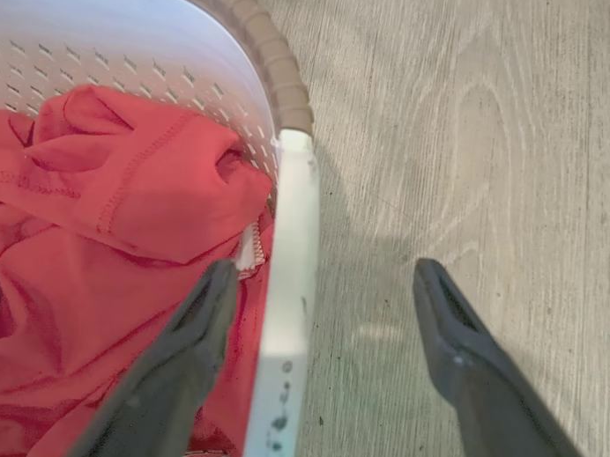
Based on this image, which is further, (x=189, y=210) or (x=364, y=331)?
(x=364, y=331)

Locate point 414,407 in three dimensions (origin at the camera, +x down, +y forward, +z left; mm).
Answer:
(102, 253, -62)

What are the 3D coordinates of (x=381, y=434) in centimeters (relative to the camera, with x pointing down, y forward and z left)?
(11.6, 25.1, -4.3)

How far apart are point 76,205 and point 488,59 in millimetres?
270

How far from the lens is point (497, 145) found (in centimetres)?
27.9

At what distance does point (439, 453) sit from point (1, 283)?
24.1 cm

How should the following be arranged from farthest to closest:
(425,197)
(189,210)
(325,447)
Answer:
1. (425,197)
2. (325,447)
3. (189,210)

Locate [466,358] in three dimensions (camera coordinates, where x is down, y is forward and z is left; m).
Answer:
(0.023, 0.078, -0.029)

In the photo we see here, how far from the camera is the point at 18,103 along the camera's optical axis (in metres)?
0.21

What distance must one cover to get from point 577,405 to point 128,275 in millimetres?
253

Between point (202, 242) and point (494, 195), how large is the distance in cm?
18.8

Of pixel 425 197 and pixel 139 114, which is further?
pixel 425 197

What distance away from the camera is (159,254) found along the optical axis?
0.615 ft

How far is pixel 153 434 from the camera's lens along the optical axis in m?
0.07

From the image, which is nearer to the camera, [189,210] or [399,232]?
[189,210]

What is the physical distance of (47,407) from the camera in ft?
0.66

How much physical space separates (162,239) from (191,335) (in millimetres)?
105

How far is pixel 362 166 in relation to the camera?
282 millimetres

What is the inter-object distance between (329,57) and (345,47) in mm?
14

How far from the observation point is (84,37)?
0.548 ft

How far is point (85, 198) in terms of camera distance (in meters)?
0.19

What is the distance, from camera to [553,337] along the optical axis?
25.5cm

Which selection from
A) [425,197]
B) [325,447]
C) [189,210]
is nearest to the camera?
[189,210]
